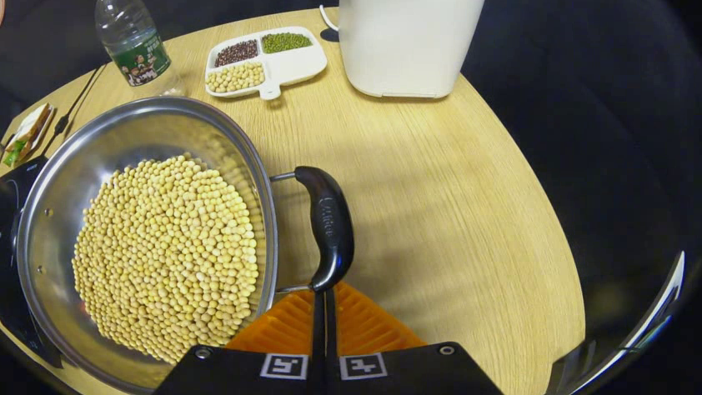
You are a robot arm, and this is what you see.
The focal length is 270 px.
> If I'm looking through this camera, how far away is the surface at (336, 49), in mm? Number only.
301
> Which is further into the scene, the surface at (395, 111) or the surface at (165, 342)?
surface at (395, 111)
> What's the range from the camera to the surface at (313, 347), in mm? Number only.
84
> Which of the surface at (504, 337) or the surface at (112, 94) is the shorter distance from the camera?
surface at (504, 337)
> I'd like the distance from the camera to the surface at (445, 306). Give it in mm. Number only.
165
> What distance is there between the surface at (165, 342) and the surface at (395, 111), in mm? Number only.
295
> Could you work out the distance between the surface at (336, 49) and the surface at (445, 306), in mm? Number only.
333
> I'd like to know the distance between the surface at (504, 337) and the surface at (112, 94). Give it in mm. Number only.
557
